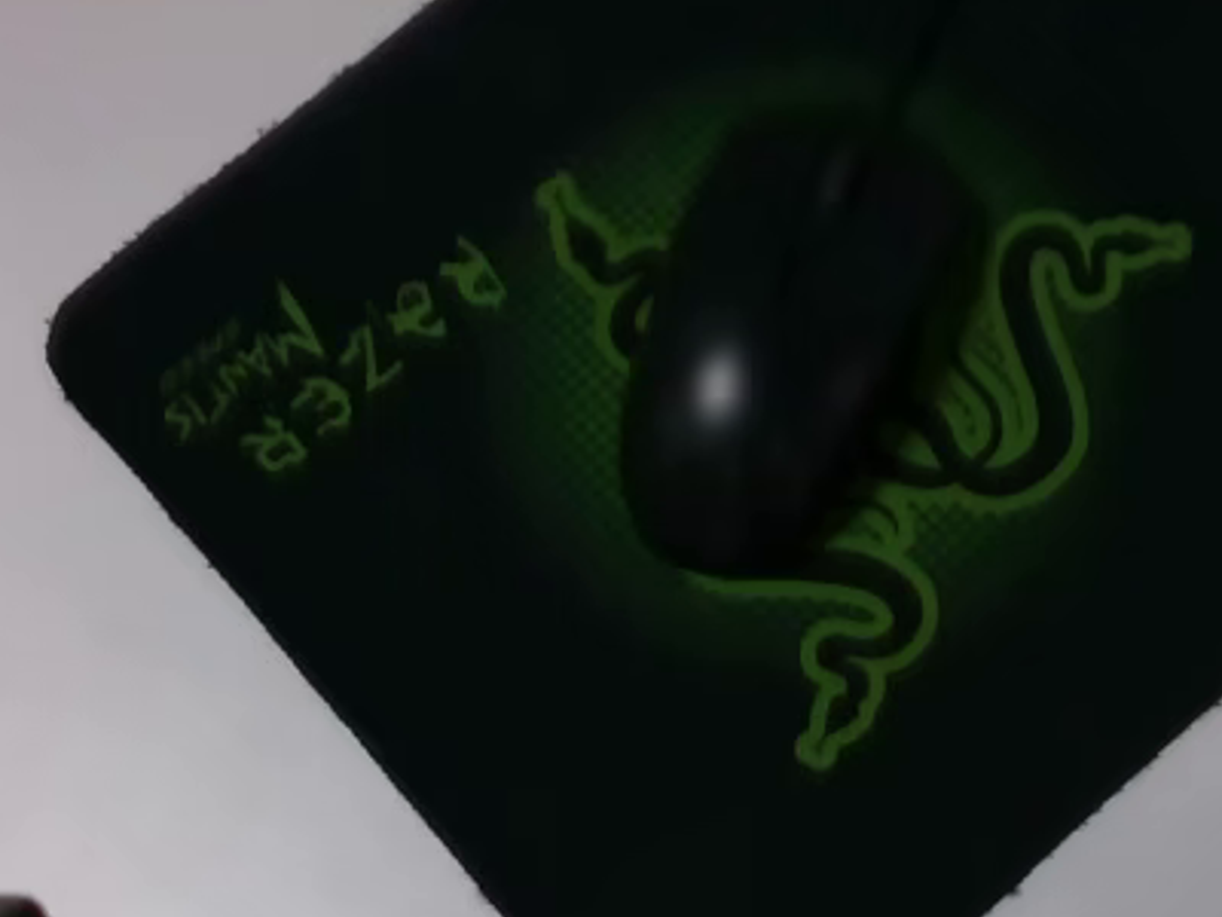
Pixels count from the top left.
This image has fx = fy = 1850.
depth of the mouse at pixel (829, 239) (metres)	0.40
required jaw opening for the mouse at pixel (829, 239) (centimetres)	6
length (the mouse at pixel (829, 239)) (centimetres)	11
